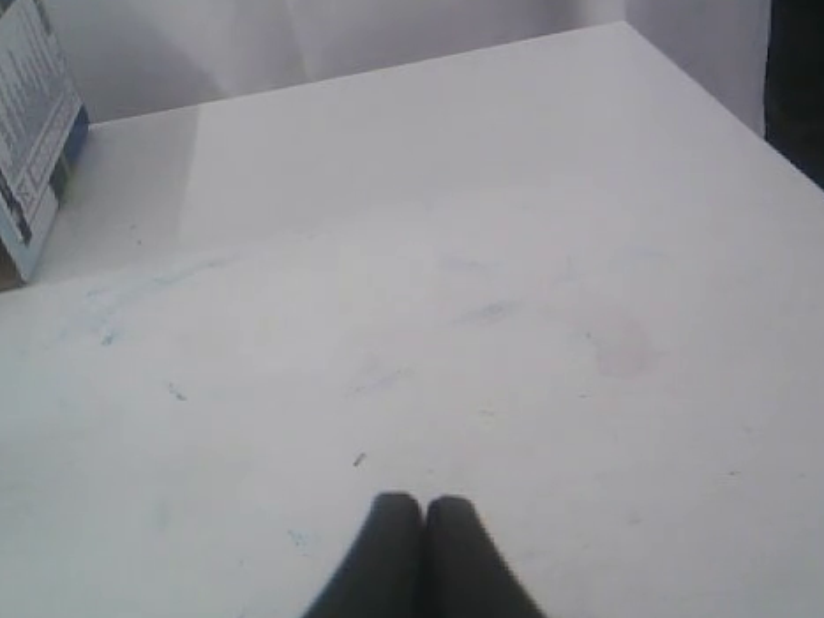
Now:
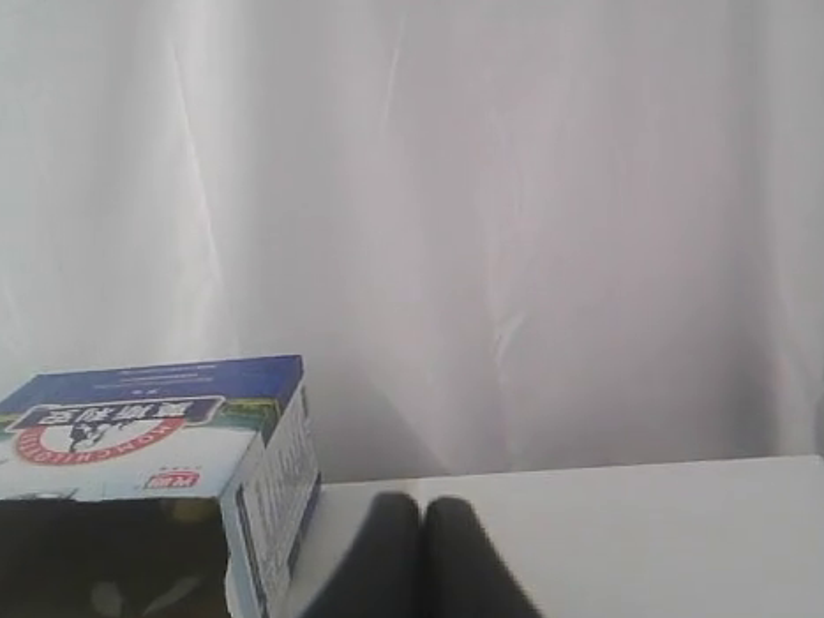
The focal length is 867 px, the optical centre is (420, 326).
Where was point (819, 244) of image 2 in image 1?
out of view
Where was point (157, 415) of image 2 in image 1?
out of view
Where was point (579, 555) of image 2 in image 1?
[380, 139]
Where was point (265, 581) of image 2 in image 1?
[16, 190]
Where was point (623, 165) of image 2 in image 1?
out of view
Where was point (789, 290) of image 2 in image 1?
out of view
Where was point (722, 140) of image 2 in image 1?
out of view
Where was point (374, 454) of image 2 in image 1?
[153, 92]
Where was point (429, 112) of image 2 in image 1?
out of view
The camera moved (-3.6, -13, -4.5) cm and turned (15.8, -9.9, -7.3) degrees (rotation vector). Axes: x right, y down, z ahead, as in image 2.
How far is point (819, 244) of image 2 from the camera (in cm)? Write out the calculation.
Same point in image 1: out of view, so can't triangulate
Estimated depth ≈ 76.7 cm
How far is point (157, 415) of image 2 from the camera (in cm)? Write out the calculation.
Same point in image 1: out of view, so can't triangulate
Estimated depth ≈ 66.3 cm
